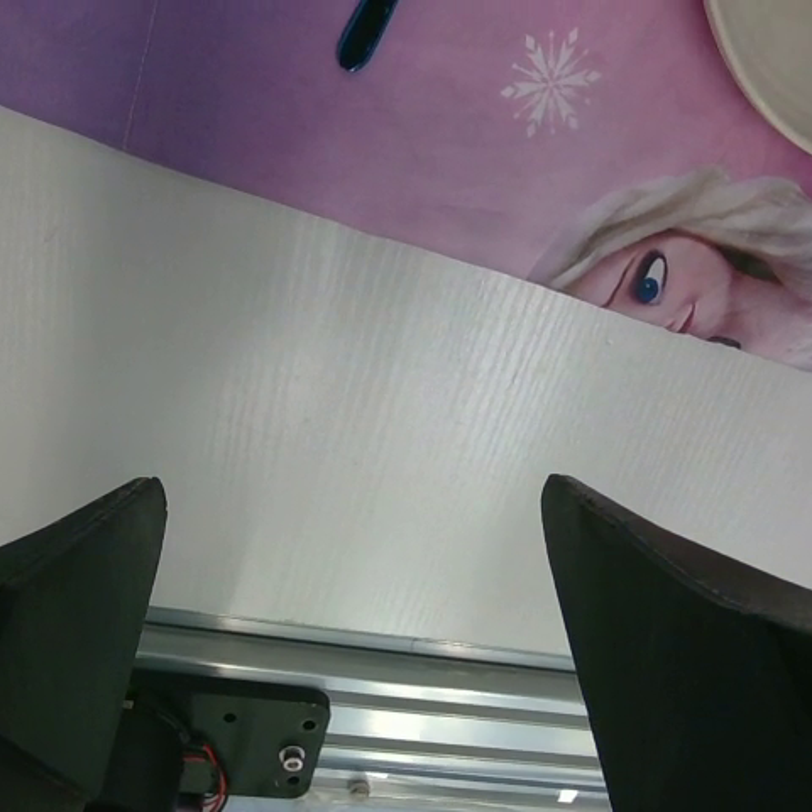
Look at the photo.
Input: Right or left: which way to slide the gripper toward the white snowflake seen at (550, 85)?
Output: My answer: right.
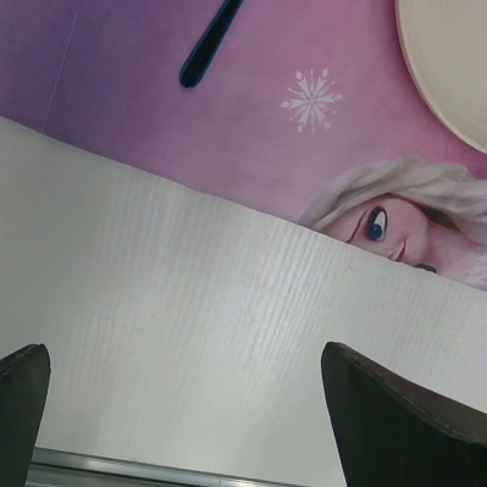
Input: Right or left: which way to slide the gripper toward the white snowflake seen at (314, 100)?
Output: My answer: right.
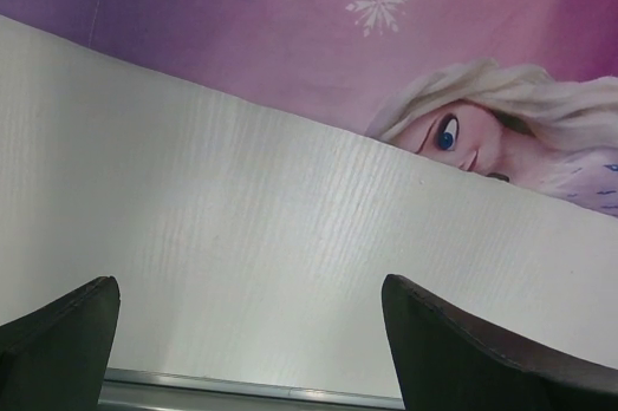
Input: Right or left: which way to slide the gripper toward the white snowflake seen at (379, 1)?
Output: My answer: right.
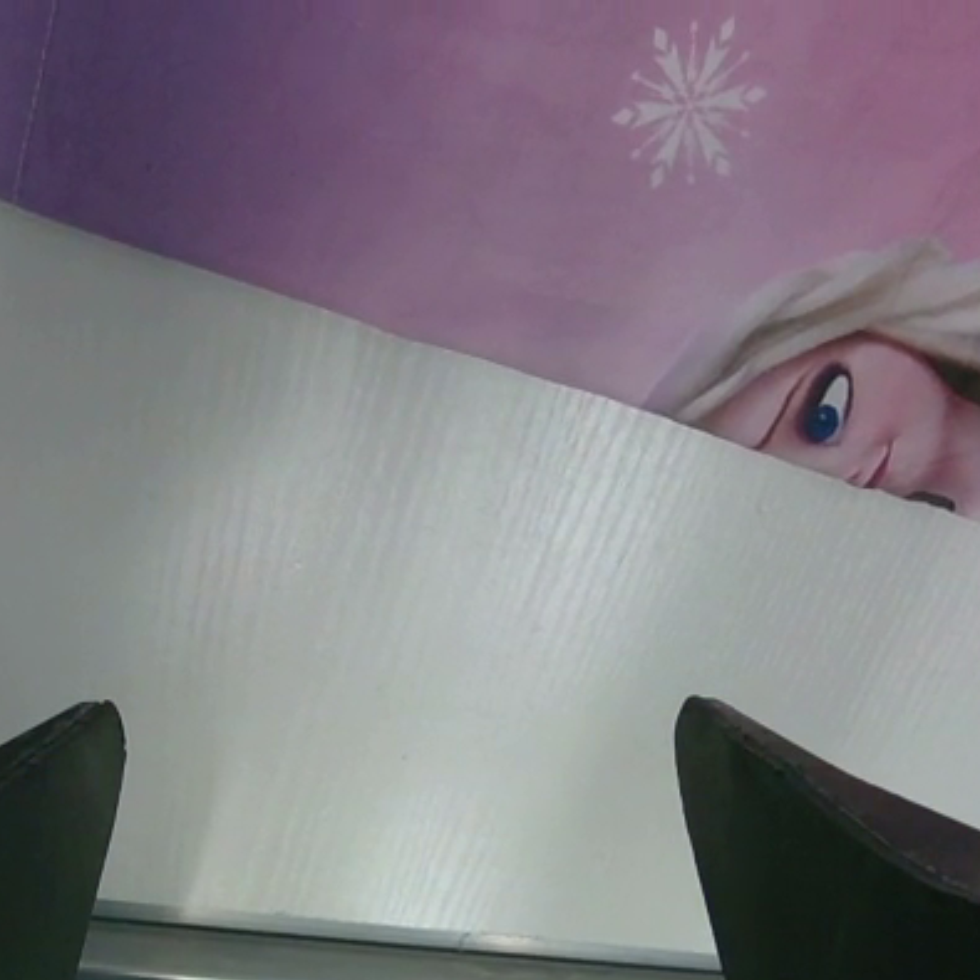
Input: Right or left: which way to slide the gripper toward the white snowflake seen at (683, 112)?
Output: My answer: right.
